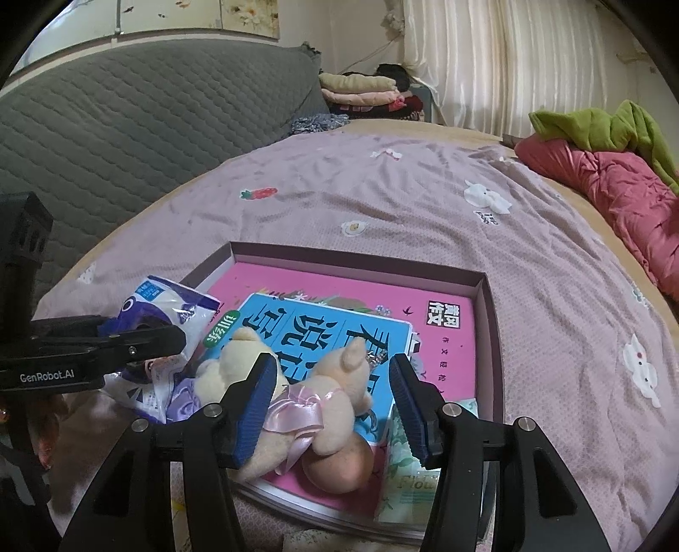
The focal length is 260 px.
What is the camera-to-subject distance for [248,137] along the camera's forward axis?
878 mm

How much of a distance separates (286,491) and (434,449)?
11.2 cm

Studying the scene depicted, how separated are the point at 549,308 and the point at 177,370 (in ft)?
1.13

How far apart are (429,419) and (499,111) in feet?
9.14

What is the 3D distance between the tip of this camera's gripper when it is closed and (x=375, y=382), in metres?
0.07

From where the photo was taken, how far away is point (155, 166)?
1.814 ft

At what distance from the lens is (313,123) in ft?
3.69

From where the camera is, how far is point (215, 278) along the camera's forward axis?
0.966ft

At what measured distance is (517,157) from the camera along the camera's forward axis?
704 mm

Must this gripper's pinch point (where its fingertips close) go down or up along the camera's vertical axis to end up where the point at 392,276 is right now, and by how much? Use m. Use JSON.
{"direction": "up", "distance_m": 0.052}

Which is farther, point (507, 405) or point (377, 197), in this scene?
point (377, 197)

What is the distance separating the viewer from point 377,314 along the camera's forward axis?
0.774 feet

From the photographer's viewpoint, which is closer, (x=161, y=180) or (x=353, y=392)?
(x=353, y=392)

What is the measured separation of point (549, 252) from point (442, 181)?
256mm

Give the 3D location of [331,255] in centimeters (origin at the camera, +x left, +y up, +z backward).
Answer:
(0.4, 3.7, -27.8)

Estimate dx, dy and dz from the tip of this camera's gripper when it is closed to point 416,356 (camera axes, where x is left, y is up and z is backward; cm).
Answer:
(-6.3, -1.5, -6.7)

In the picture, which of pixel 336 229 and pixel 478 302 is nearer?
pixel 478 302

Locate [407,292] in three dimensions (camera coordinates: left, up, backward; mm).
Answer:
(-72, -1, -254)

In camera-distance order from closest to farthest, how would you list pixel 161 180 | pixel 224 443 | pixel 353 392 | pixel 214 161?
1. pixel 224 443
2. pixel 353 392
3. pixel 161 180
4. pixel 214 161

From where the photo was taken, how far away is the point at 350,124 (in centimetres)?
125.0

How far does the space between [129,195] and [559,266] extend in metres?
0.90

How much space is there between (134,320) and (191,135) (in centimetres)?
78.4

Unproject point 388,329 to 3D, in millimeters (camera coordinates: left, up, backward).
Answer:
(-46, -33, -220)

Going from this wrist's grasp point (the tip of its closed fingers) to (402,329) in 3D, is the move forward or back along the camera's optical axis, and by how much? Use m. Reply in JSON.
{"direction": "forward", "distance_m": 0.090}

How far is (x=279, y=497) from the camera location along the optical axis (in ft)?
0.39

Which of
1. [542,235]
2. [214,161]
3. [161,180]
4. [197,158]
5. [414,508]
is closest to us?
[414,508]

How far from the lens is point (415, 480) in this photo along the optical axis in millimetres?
99
